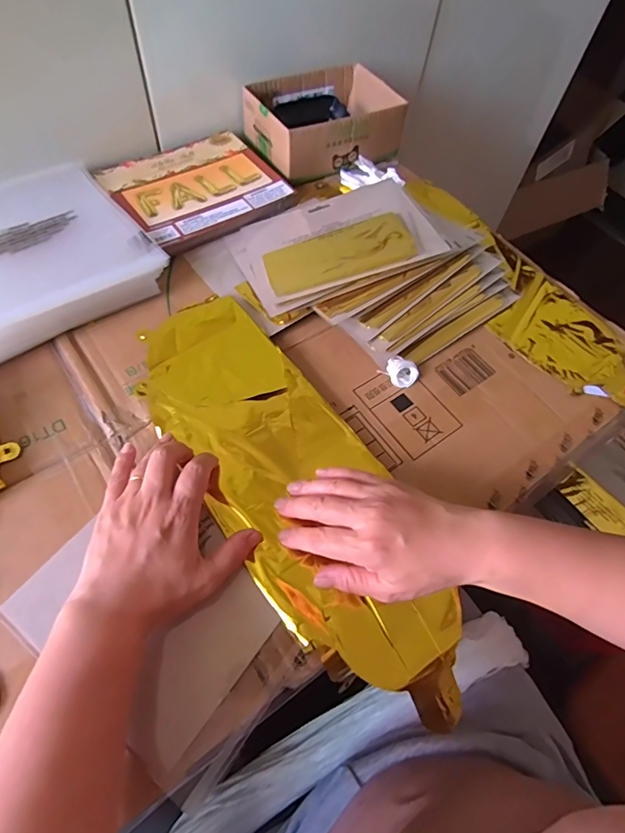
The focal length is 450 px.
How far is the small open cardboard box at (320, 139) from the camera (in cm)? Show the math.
Endpoints: (246, 137), (408, 105)
Physical size ≈ 22.3 cm
Size in the image = √((408 - 246)² + (137 - 105)²) = 165 px
Distance = focal length · physical size / size in the image = 450 · 22.3 / 165 = 60.8 cm
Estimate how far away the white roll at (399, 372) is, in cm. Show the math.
Endpoints: (384, 372), (419, 372)
Physical size ≈ 3.5 cm
Size in the image = 419 - 384 = 35 px
Distance = focal length · physical size / size in the image = 450 · 3.5 / 35 = 45.0 cm
